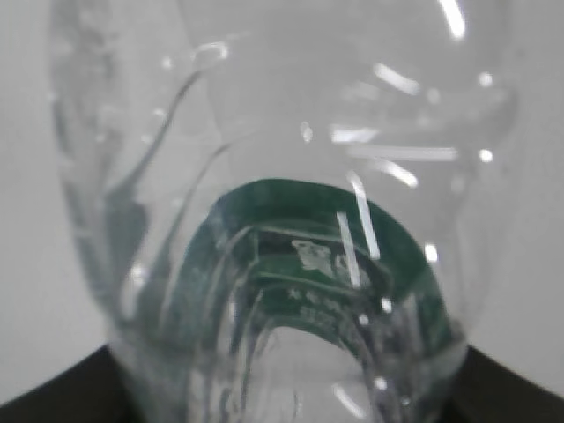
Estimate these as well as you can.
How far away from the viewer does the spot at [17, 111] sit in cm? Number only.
31.3
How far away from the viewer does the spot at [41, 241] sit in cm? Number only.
31.8
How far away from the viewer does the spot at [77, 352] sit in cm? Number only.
33.4
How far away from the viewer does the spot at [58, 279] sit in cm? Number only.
32.9
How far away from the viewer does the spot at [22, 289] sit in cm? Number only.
29.2
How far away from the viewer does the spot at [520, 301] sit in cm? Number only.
30.0
